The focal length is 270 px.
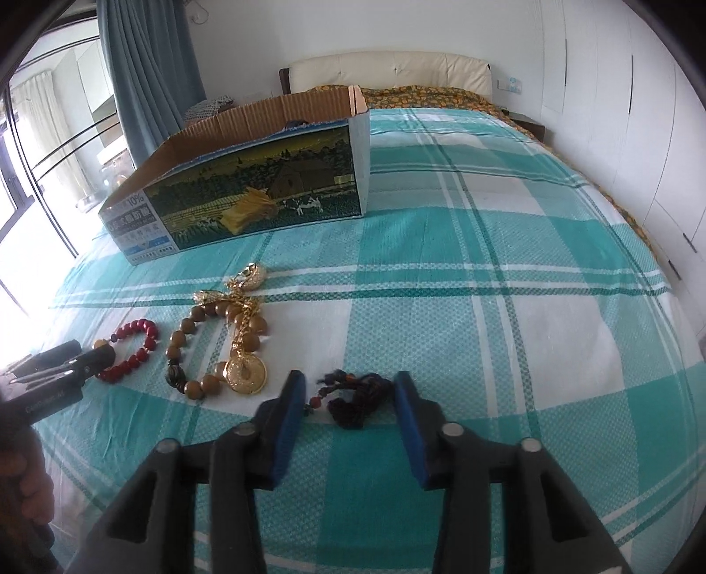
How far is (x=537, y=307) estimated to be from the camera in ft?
0.460

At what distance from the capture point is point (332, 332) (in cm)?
15.1

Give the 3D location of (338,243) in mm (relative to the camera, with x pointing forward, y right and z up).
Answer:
(201, -7, 47)

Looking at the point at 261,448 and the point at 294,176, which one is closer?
the point at 261,448

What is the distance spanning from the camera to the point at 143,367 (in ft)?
0.495

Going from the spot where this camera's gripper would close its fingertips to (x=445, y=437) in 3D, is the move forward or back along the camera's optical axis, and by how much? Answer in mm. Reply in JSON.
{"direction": "back", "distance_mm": 59}

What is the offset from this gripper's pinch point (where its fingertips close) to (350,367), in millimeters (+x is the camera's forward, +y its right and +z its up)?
(7, 0, 5)

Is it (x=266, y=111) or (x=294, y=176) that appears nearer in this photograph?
(x=294, y=176)

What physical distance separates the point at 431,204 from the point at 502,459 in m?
0.210

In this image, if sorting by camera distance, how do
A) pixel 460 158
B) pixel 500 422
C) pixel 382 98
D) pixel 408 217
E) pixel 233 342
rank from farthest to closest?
pixel 382 98 → pixel 460 158 → pixel 408 217 → pixel 233 342 → pixel 500 422

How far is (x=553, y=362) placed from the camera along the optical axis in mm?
116

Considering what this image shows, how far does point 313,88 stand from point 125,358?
7.395ft

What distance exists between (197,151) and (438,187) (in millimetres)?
349

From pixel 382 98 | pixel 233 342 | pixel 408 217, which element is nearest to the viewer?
pixel 233 342

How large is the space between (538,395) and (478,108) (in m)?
2.184

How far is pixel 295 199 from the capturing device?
0.665ft

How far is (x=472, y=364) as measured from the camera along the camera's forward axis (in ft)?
0.416

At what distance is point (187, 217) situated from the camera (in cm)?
20.4

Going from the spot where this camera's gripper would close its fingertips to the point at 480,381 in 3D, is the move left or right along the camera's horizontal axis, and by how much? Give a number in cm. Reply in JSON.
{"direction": "right", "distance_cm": 6.5}

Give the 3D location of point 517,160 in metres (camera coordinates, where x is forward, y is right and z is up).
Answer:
(0.279, 0.233, 0.199)

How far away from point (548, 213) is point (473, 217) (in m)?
0.089

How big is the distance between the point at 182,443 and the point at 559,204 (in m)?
0.376

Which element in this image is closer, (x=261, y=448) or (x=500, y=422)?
(x=261, y=448)

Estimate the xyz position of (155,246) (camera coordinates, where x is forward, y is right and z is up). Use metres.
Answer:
(0.226, -0.199, 0.061)

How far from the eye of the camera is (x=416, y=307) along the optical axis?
15.5 cm

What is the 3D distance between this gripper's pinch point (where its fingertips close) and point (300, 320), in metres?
0.050

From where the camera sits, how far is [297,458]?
0.357ft
